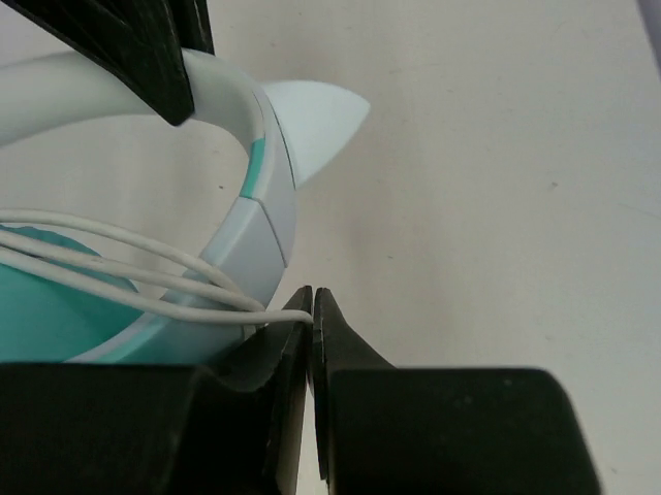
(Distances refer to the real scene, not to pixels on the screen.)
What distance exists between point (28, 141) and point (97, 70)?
255 millimetres

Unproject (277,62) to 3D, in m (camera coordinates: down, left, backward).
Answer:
(-0.183, 0.051, -0.385)

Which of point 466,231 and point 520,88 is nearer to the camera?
point 466,231

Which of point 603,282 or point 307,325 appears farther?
point 603,282

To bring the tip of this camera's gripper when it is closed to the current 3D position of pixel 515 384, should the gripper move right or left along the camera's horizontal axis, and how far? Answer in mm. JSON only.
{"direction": "right", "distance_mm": 22}

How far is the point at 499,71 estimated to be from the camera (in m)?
0.406

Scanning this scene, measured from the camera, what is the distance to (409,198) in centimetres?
36.6

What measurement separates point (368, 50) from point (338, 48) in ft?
0.098

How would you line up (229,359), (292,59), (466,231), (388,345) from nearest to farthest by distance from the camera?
(229,359) → (388,345) → (466,231) → (292,59)

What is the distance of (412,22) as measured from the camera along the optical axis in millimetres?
410

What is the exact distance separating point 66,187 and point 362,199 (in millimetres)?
253

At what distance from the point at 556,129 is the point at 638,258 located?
5.71 inches

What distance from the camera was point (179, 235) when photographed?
13.36 inches

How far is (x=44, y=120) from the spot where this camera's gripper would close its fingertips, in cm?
13.5

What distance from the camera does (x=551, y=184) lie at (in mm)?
383

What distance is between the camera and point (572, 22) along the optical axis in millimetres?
429

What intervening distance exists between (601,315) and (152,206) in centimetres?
40.6

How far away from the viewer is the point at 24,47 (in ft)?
1.193

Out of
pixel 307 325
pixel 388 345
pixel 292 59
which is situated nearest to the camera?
pixel 307 325

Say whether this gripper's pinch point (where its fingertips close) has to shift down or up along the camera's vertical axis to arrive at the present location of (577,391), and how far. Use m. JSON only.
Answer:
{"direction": "down", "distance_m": 0.101}

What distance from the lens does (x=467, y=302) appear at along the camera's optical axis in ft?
1.146

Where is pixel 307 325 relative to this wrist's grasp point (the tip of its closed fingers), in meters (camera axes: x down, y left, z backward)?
(0.002, 0.000, 0.042)

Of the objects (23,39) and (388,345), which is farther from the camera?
(23,39)

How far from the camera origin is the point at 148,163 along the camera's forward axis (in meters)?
0.351

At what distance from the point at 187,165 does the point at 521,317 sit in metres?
0.321

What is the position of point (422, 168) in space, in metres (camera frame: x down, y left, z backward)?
(-0.079, -0.085, -0.374)

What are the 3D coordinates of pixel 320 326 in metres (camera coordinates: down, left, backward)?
(0.019, 0.003, -0.104)
